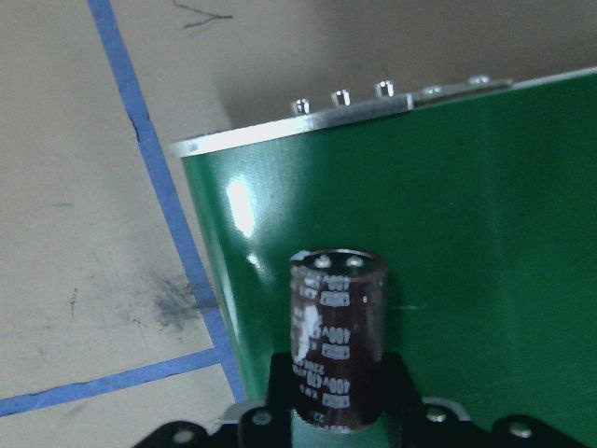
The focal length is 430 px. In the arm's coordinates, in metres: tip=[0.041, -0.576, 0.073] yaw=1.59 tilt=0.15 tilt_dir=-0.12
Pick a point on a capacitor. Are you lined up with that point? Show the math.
Capacitor: pixel (339, 284)
Where the gripper would land: (334, 380)
Offset right in the picture ≈ 0.000 m
Offset up in the picture ≈ 0.047 m
Picture right, in the arm's axes = (cos(yaw), sin(yaw)) = (cos(1.59), sin(1.59)) = (-0.019, 1.000)
Picture up, in the arm's axes = (-sin(yaw), cos(yaw)) = (-1.000, -0.019)
Move = offset right * picture right + offset up * picture up = 0.000 * (-0.019, 1.000) + 0.047 * (-1.000, -0.019) = (-0.047, -0.001) m
New position = tip + move = (0.041, -0.576) + (-0.047, -0.001) = (-0.006, -0.577) m
Length of the move = sqrt((-0.047)^2 + (-0.001)^2) = 0.047 m
Lined up (within 0.02 m)? 0.047 >= 0.02, so no
